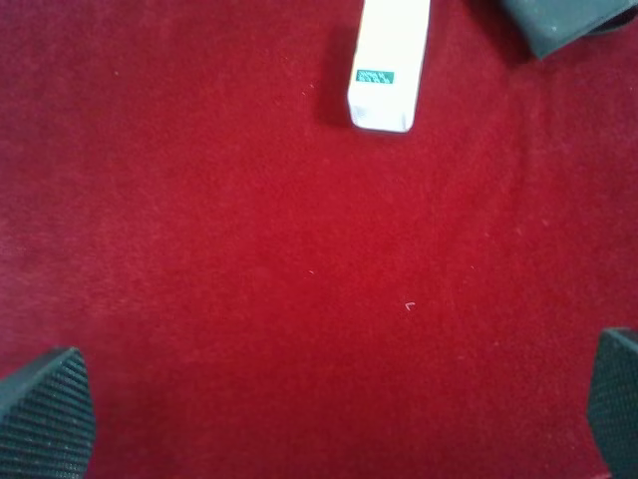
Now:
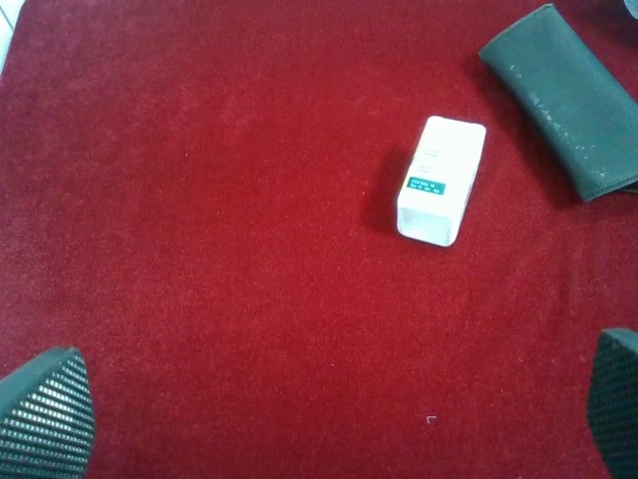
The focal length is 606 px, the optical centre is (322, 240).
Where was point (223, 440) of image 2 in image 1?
[224, 360]
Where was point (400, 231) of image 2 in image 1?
[355, 123]
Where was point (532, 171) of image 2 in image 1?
[482, 28]
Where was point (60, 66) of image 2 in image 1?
out of view
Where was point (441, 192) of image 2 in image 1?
[390, 81]
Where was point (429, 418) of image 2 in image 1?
[408, 305]
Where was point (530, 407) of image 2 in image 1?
[500, 278]
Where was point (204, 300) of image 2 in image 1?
[175, 230]
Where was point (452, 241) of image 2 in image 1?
[409, 126]
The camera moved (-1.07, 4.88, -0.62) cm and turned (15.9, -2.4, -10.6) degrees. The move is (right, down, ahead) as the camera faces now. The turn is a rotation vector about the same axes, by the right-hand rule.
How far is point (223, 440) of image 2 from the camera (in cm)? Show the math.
In image 1: (224, 360)
Lens distortion: small
With the camera's turn undone = (224, 360) rotated by (-15.9, 2.4, 10.6) degrees = (203, 527)
Parallax in y = 527 - 440 = 87 px
Pixels from centre = 527 - 240 = 287 px
Depth = (focal length * move down - pixels from centre * move ahead) / parallax = (606 * 4.88 - 287 * (-0.62)) / 87 = (2957.28 - (-177.94)) / 87 = 3135.22 / 87 = 36.0 cm
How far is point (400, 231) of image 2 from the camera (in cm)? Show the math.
In image 1: (355, 123)
Lens distortion: small
With the camera's turn undone = (355, 123) rotated by (-15.9, 2.4, 10.6) degrees = (385, 302)
Parallax in y = 302 - 231 = 71 px
Pixels from centre = 302 - 240 = 62 px
Depth = (focal length * move down - pixels from centre * move ahead) / parallax = (606 * 4.88 - 62 * (-0.62)) / 71 = (2957.28 - (-38.44)) / 71 = 2995.72 / 71 = 42.2 cm
